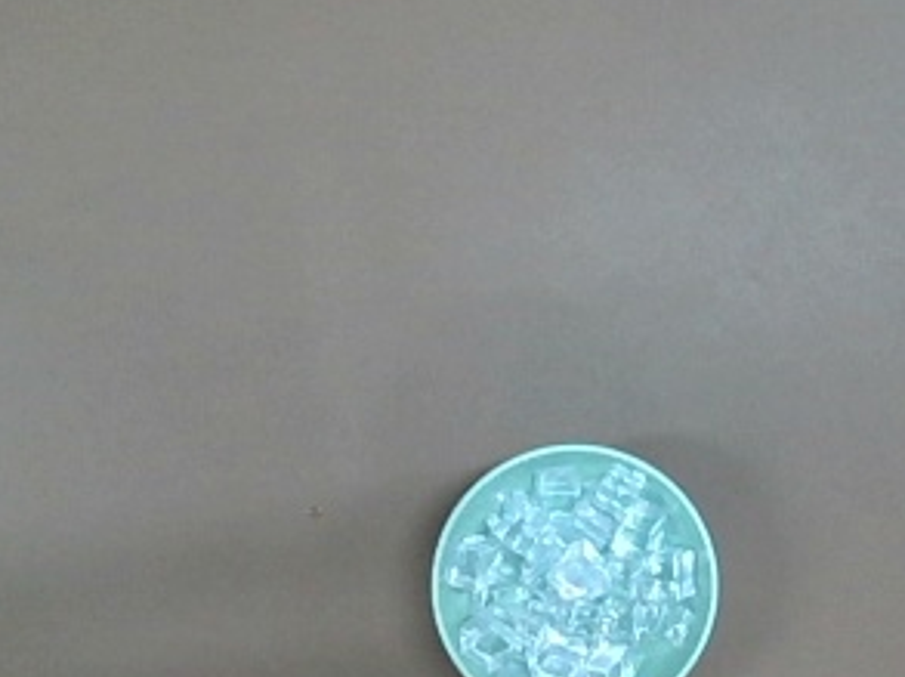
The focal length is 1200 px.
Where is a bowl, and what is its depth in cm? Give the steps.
Pixel: (464, 644)
Edges: (430, 587), (718, 587)
Span in pixels = 718 - 430 = 288 px
True span ~ 13.6 cm
Depth = focal length * true span / span in pixels = 1200 * 13.6 / 288 = 56.7 cm
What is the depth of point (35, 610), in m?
0.614
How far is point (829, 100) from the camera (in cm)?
59.1
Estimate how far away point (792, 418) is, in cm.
60.4
